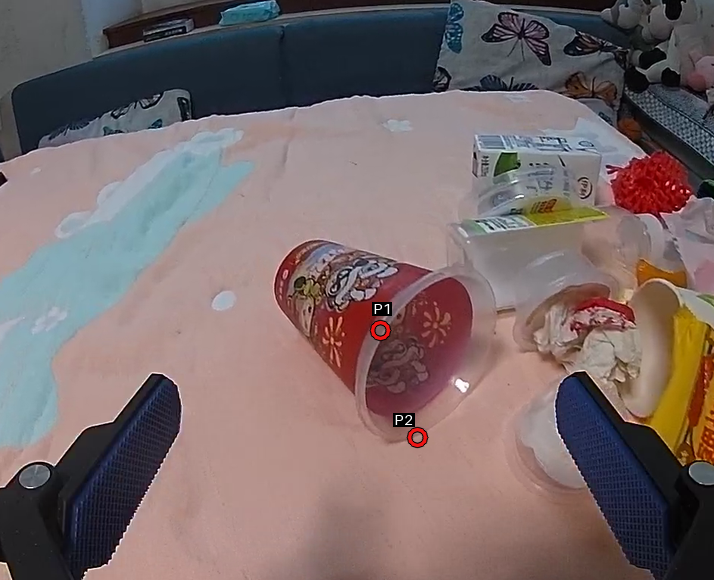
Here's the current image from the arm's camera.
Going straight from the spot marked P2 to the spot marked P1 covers 7.8 cm.
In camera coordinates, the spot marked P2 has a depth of 23.5 cm.
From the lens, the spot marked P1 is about 19.2 cm away.
